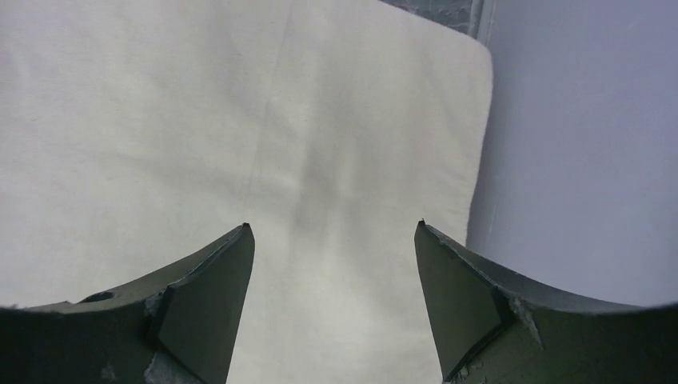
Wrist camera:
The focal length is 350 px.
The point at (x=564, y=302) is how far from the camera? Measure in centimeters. approx. 6.6 centimeters
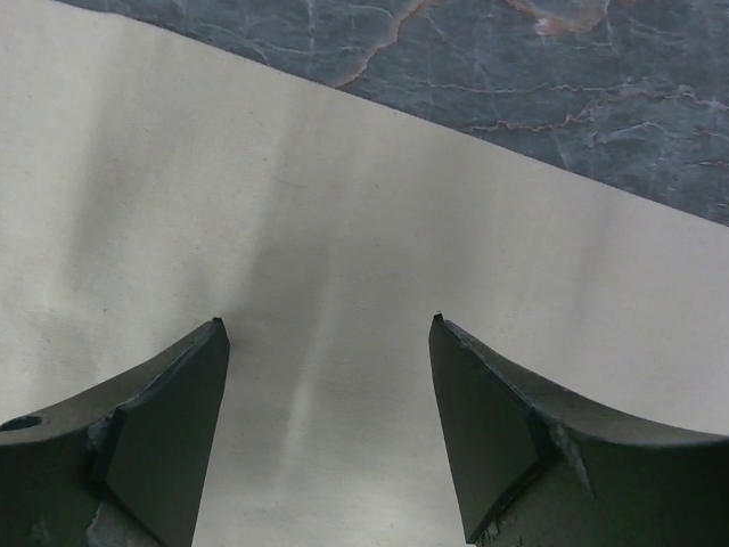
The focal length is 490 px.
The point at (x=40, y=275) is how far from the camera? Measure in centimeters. approx. 13.9 centimeters
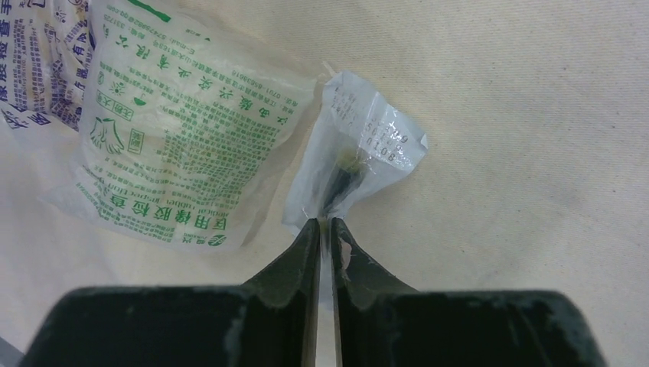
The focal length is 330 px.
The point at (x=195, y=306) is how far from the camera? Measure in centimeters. approx. 3.2 centimeters
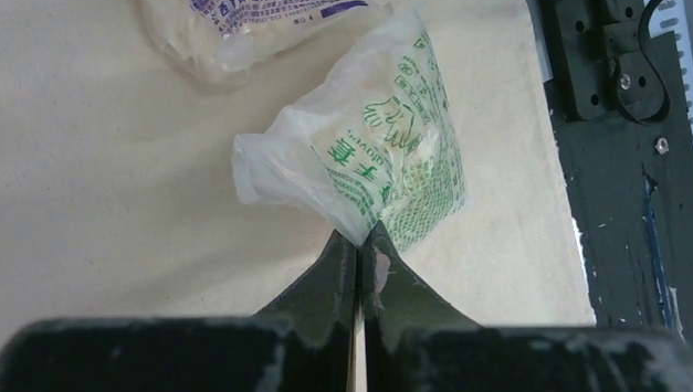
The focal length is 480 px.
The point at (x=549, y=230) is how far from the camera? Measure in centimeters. approx. 25.4 centimeters
